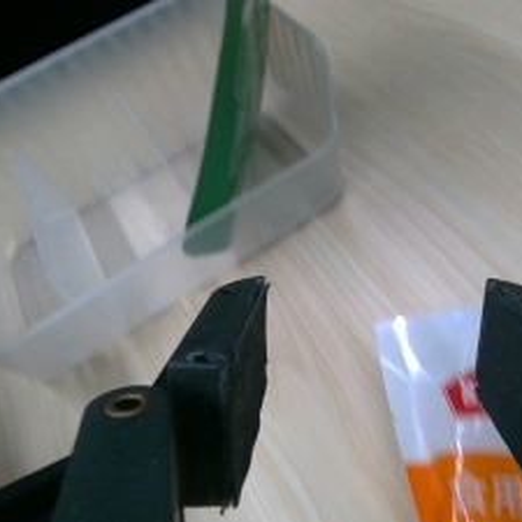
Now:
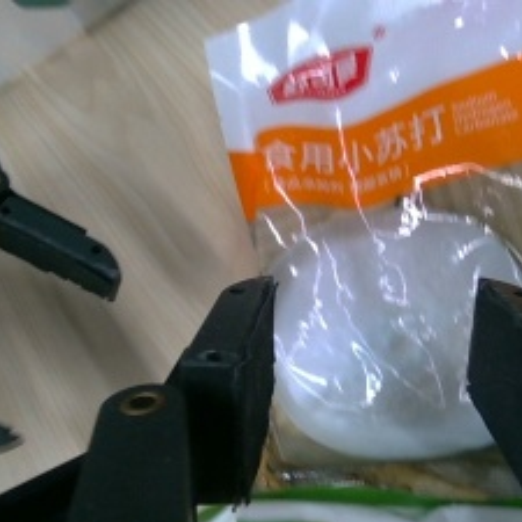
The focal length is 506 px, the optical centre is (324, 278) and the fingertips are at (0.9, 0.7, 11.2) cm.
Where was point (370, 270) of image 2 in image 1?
out of view
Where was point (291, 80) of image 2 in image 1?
[467, 384]
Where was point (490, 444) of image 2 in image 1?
out of view
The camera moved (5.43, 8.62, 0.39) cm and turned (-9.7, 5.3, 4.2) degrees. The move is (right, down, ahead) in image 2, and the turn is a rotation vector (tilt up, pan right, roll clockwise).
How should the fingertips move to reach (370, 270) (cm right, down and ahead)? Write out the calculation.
Match in image 1: out of view, so can't triangulate
Depth by eye ≈ 16.6 cm
Right of the camera = (x - centre x) * depth / focal length = (370 - 324) * 16.6 / 506 = 1.5 cm
Down from the camera = (y - centre y) * depth / focal length = (270 - 278) * 16.6 / 506 = -0.3 cm
Offset = (right, down, depth) - fingertips = (1.5, -0.3, 16.6) - (0.9, 0.7, 11.2) = (0.6, -1.0, 5.4) cm
Would the fingertips close on that exact spot? no
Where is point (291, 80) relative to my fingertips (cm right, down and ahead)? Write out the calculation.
Match in image 1: (467, 384)
Lens distortion: small
Without the rotation = (467, 384) rotated by (9.7, -5.3, -4.2) degrees = (419, 287)
Parallax in y = 287 - 80 = 207 px
Pixels from centre = 287 - 278 = 9 px
Depth = (focal length * move down - pixels from centre * move ahead) / parallax = (506 * 8.62 - 9 * 0.39) / 207 = (4361.72 - 3.51) / 207 = 4358.21 / 207 = 21.1 cm
Right of the camera = (x - centre x) * depth / focal length = (291 - 324) * 21.1 / 506 = -1.4 cm
Down from the camera = (y - centre y) * depth / focal length = (80 - 278) * 21.1 / 506 = -8.3 cm
Offset = (right, down, depth) - fingertips = (-1.4, -8.3, 21.1) - (0.9, 0.7, 11.2) = (-2.3, -9.0, 9.9) cm
Would the fingertips close on that exact spot? no
